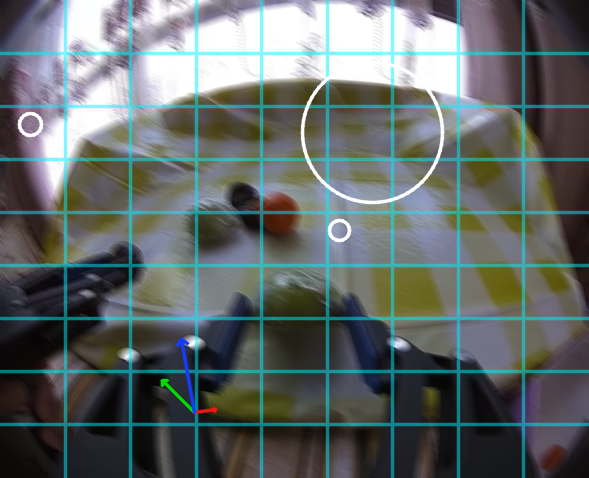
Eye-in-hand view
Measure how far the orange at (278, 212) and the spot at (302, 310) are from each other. Somewhere around 13.0 cm.
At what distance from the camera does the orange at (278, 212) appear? Its depth is about 22.0 cm.
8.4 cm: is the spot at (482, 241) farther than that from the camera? yes
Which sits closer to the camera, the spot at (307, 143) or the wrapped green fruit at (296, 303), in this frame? The wrapped green fruit at (296, 303) is closer to the camera.
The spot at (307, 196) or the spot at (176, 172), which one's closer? Pretty sure it's the spot at (307, 196).
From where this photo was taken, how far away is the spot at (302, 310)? I'd say 10.7 cm.
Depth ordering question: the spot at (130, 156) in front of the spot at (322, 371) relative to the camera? no
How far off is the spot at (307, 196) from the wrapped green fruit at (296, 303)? About 21.6 cm, straight-line.
